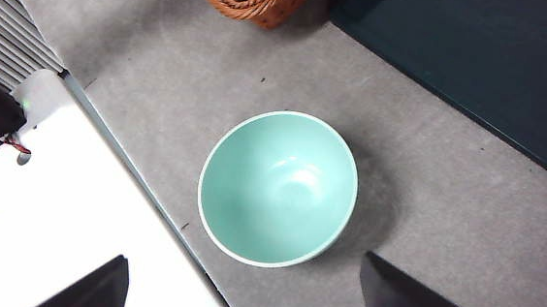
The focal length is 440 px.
- Forward distance along the tool axis, fingertips to the bowl at (x=277, y=193) in cm?
- About 23.3cm.
- How far should you strafe to line up with the bowl at (x=277, y=193) in cm?
- 2.8cm to the right.
